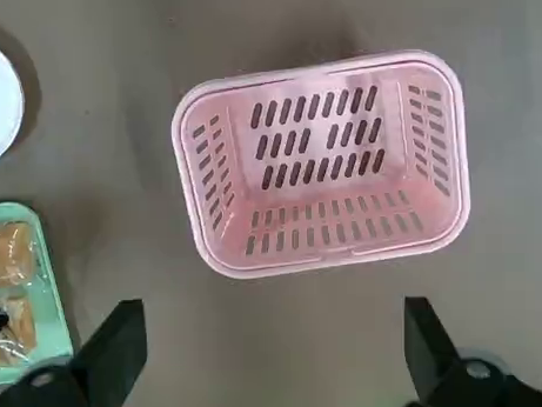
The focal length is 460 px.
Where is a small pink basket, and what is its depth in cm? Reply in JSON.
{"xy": [332, 164], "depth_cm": 59.2}
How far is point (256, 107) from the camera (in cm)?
57.7
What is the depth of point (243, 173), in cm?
59.5
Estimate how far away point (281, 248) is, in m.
0.485
